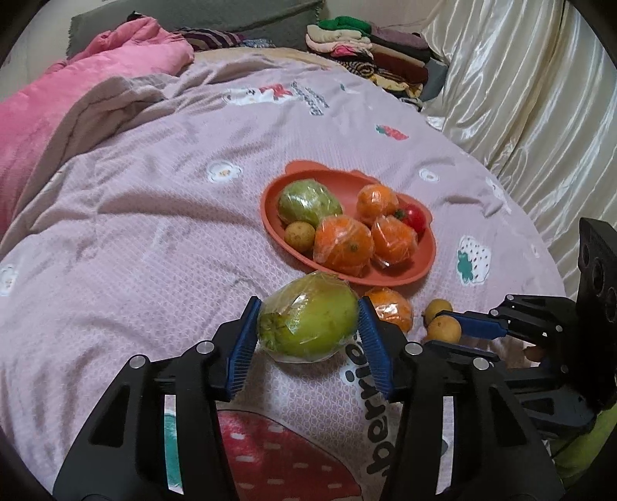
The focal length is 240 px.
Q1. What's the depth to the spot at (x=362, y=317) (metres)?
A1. 0.104 metres

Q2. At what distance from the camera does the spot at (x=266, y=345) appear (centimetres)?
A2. 9.9 centimetres

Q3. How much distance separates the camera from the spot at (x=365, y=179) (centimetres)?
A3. 23.8 centimetres

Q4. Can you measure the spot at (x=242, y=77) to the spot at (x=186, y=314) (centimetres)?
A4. 59.0 centimetres

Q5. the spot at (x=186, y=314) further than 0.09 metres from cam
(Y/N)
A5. Y

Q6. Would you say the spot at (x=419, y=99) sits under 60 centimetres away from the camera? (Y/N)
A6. N

